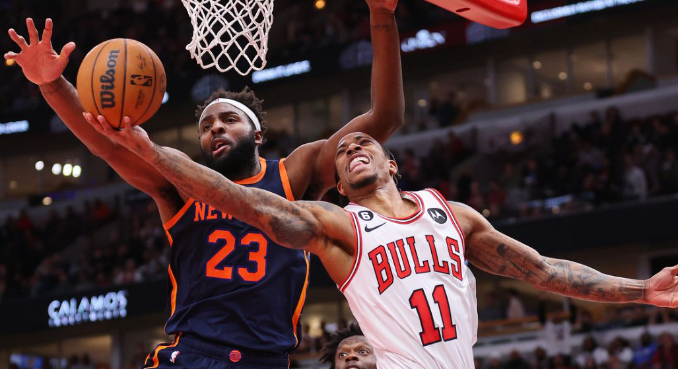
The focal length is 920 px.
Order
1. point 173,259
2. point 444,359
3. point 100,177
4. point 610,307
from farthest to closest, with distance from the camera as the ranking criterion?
1. point 100,177
2. point 610,307
3. point 173,259
4. point 444,359

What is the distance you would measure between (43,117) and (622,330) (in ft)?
59.0

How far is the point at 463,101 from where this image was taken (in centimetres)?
2286

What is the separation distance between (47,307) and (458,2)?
1692 cm

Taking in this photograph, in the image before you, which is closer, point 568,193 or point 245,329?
point 245,329

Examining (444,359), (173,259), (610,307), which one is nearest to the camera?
(444,359)

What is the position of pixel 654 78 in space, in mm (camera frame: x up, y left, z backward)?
(2227, -6652, -19469)

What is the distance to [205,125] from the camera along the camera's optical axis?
16.1ft

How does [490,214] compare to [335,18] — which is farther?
[335,18]

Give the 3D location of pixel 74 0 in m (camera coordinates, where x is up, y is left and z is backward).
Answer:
(5.72, 8.23, -28.78)

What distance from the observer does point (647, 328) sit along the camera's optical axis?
507 inches

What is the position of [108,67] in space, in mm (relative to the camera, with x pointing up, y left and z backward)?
(537, 1052, -4219)

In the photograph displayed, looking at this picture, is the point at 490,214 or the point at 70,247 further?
the point at 70,247

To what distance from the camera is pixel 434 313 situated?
4113 millimetres

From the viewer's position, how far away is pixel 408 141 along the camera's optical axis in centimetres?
2134

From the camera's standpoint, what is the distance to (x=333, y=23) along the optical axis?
23.0 m

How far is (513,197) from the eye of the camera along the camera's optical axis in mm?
16469

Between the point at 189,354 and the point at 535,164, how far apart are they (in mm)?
13172

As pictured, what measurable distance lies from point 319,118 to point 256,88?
2053 mm

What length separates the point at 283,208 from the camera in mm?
4188

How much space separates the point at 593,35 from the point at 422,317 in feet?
61.2

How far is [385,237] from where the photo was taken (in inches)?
167

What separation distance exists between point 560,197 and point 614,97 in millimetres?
4489
